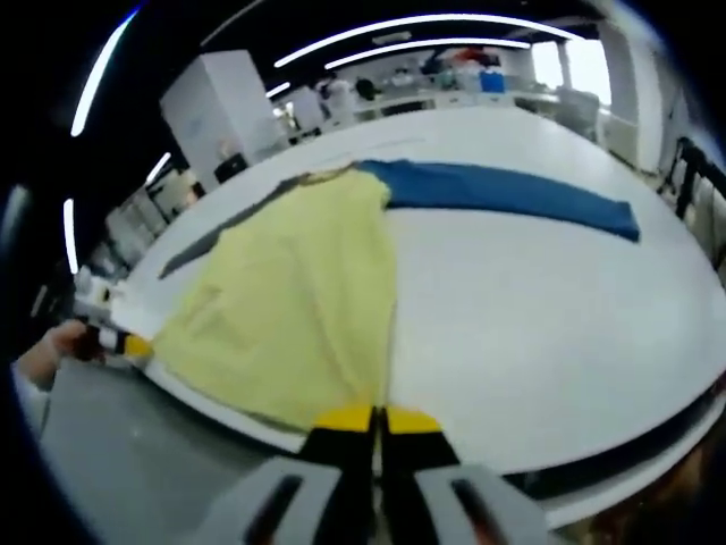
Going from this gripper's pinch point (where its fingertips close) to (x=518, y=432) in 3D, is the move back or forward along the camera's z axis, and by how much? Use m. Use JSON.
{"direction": "back", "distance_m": 0.038}

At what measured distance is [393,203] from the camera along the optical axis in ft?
0.865

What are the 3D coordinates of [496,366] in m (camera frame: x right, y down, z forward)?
(0.069, 0.040, 0.117)

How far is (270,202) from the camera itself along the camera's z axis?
42.0 cm

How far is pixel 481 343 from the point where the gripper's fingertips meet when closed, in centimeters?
5.9

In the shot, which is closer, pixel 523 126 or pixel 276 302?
pixel 276 302

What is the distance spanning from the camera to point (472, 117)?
0.564 meters

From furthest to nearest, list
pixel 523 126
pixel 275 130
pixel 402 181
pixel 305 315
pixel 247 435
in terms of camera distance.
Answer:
pixel 275 130 → pixel 523 126 → pixel 402 181 → pixel 305 315 → pixel 247 435

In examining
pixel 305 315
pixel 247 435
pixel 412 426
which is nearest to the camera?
pixel 412 426

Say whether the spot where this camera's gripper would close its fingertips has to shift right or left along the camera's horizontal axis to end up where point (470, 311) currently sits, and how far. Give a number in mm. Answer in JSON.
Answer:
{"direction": "right", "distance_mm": 51}

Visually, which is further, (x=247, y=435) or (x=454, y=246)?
(x=454, y=246)

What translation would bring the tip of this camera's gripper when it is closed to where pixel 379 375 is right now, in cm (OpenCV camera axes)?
(-0.8, -0.9, 0.4)

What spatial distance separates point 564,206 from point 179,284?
0.611m

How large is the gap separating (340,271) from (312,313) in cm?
4.4

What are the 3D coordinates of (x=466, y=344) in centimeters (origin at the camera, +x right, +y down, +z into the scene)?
(5.5, 3.0, 13.2)

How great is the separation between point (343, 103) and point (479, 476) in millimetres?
2772

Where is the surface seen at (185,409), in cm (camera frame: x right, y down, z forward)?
(-18.3, 11.1, 15.5)

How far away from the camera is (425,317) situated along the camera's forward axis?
15.4 cm

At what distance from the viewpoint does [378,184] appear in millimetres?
307

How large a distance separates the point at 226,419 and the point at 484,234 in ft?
0.868

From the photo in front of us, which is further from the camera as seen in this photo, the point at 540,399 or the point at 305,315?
the point at 305,315

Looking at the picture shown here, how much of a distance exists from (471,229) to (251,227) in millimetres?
346

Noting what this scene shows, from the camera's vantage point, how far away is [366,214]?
0.815 feet

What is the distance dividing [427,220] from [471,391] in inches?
6.62

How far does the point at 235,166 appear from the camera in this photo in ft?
6.888

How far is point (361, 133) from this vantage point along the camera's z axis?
712 millimetres

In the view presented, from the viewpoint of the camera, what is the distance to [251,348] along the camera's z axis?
17.8cm
